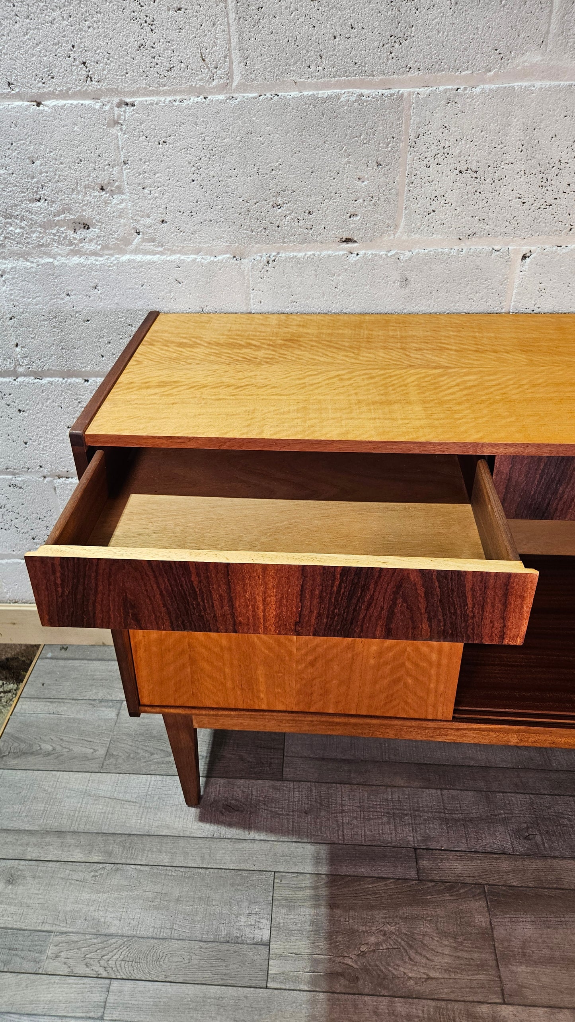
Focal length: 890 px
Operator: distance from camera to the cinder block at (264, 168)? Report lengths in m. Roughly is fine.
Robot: about 1.3m
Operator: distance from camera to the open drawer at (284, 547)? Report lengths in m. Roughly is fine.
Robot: about 1.1m
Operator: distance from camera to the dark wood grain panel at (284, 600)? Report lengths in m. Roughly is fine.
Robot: about 1.0m
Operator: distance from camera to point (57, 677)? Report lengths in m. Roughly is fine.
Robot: about 1.7m
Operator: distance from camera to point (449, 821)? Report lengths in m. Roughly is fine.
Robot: about 1.4m
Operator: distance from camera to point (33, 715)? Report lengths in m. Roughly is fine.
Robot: about 1.6m
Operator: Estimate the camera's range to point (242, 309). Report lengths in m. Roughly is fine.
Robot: about 1.4m
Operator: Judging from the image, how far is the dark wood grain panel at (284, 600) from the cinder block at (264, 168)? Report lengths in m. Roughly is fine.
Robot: about 0.7m
